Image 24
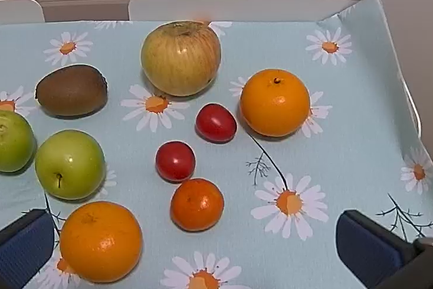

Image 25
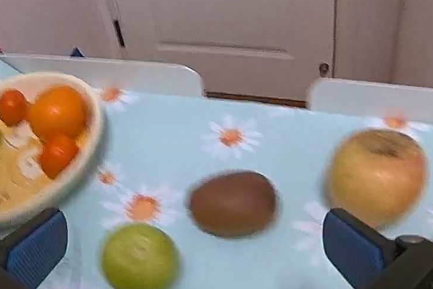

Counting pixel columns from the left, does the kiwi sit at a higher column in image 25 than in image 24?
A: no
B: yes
B
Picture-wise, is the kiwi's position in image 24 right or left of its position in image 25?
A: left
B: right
A
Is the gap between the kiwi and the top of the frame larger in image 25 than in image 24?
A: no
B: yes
B
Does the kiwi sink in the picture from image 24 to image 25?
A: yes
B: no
A
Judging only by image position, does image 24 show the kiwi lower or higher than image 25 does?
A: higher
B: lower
A
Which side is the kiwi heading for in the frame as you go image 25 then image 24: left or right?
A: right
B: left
B
